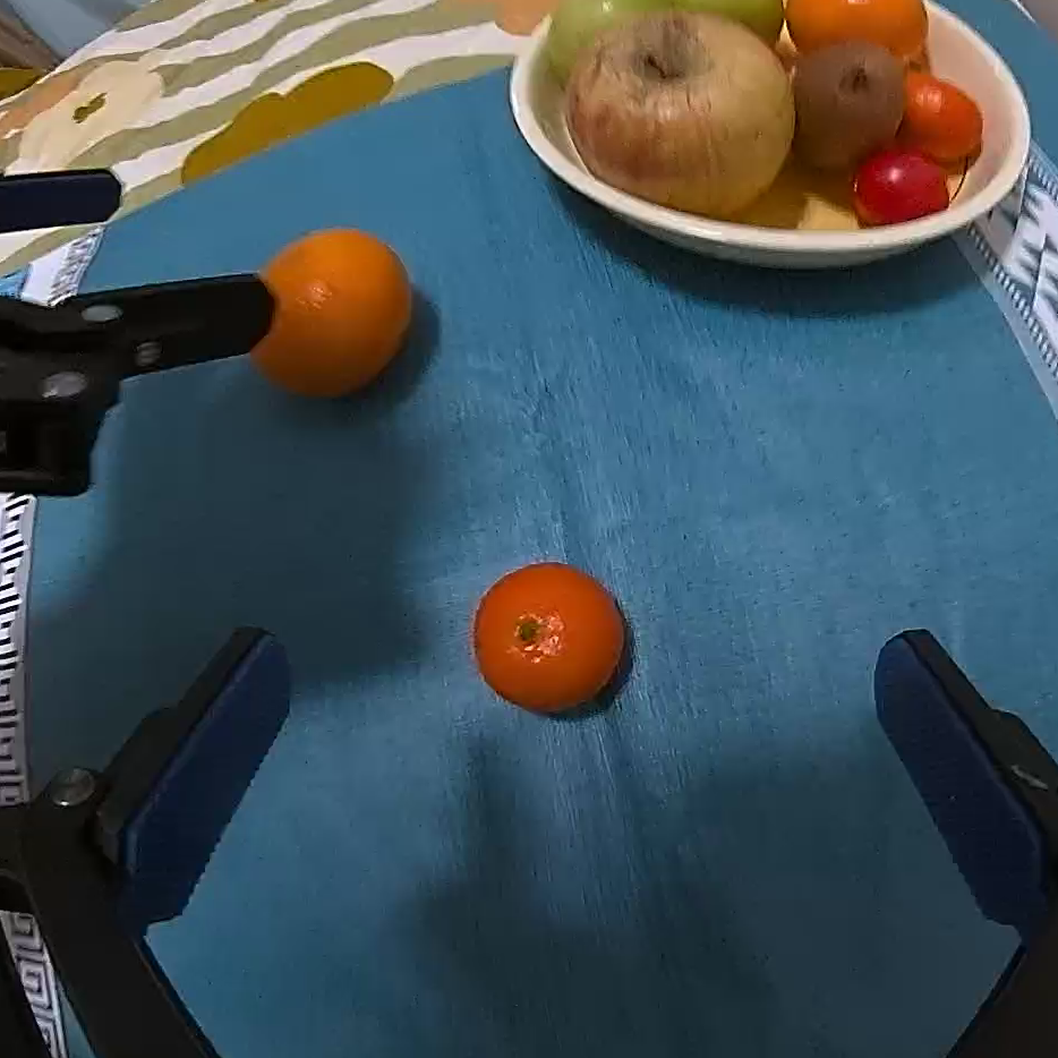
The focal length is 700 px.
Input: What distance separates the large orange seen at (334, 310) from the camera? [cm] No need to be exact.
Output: 20 cm
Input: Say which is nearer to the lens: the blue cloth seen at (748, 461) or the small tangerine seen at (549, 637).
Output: the small tangerine
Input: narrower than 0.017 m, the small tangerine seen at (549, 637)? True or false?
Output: false
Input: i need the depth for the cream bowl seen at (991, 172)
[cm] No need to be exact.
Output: 20 cm
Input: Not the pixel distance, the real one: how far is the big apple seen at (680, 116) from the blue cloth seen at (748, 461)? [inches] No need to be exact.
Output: 4 in
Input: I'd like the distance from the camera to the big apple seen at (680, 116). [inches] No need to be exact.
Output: 7 in
